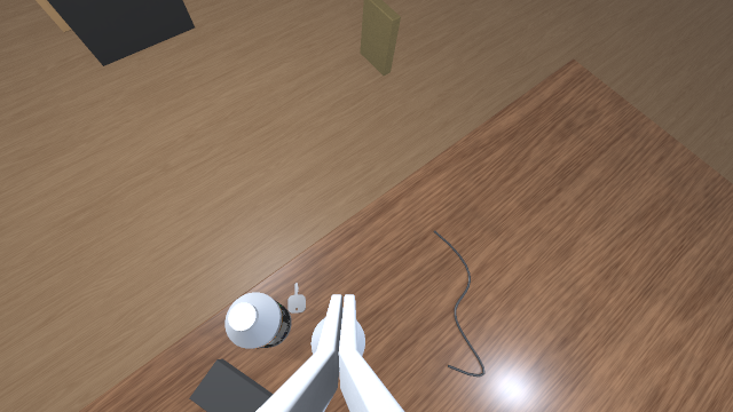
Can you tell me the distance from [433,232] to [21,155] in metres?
1.845

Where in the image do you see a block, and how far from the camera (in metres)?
(229,390), 0.445 metres

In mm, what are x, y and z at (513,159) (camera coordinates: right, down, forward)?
(296, -93, 659)

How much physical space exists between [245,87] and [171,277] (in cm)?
96.9

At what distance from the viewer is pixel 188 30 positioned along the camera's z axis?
177.0 cm

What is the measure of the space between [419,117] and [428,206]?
1165 mm

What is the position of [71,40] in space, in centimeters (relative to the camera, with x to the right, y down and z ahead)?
(-152.0, -85.3, 168.9)

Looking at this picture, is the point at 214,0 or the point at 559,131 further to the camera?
the point at 214,0

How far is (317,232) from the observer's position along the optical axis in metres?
1.389

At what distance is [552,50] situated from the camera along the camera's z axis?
1.929 metres

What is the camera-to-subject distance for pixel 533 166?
656 mm

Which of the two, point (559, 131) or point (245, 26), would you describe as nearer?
point (559, 131)

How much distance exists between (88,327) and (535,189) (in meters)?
1.517

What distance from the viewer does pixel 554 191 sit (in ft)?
2.091

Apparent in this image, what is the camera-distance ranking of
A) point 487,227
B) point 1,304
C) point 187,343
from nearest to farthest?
point 187,343 → point 487,227 → point 1,304

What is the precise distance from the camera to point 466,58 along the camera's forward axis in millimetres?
1851

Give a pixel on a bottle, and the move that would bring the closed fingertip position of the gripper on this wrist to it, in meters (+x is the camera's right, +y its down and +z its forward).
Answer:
(257, 322), offset (-0.115, 0.088, 0.238)

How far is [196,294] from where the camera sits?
4.124 feet

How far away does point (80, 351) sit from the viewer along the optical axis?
115.5 cm

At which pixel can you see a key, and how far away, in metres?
[296,301], 0.519 metres
